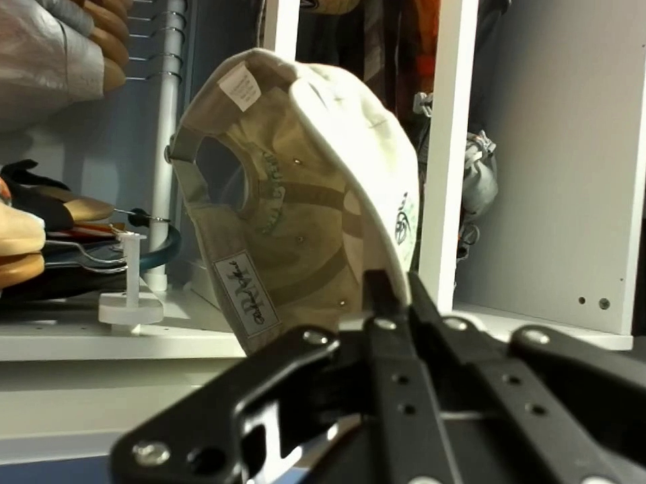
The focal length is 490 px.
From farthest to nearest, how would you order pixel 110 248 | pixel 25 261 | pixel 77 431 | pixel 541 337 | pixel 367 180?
pixel 110 248 > pixel 25 261 > pixel 77 431 > pixel 367 180 > pixel 541 337

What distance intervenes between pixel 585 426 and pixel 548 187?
671mm

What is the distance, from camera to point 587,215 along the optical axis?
669 millimetres

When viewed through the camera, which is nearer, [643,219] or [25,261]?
[25,261]

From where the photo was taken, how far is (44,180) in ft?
2.191

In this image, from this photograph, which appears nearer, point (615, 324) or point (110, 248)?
point (110, 248)

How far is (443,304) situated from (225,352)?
22.7 centimetres

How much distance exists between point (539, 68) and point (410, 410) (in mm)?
775

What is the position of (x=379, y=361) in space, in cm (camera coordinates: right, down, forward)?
(1.2, 2.5, 10.3)

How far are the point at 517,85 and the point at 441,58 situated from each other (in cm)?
30.5

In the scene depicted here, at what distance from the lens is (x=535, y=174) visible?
2.402ft

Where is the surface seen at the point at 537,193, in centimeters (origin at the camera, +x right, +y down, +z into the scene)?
(31.0, -7.1, 72.8)

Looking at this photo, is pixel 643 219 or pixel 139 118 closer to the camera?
pixel 643 219

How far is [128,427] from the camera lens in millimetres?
278

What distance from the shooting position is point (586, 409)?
0.110m

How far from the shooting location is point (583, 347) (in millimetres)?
117

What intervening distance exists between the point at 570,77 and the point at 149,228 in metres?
0.618

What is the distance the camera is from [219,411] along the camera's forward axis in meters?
0.093

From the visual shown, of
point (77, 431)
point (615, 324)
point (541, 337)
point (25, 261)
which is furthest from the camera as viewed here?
point (615, 324)

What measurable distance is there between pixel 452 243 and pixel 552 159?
0.313m

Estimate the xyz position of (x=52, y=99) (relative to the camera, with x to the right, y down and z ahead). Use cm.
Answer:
(-36.8, -19.4, 65.8)

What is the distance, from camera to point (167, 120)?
0.656 meters

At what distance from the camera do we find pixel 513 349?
0.119 m
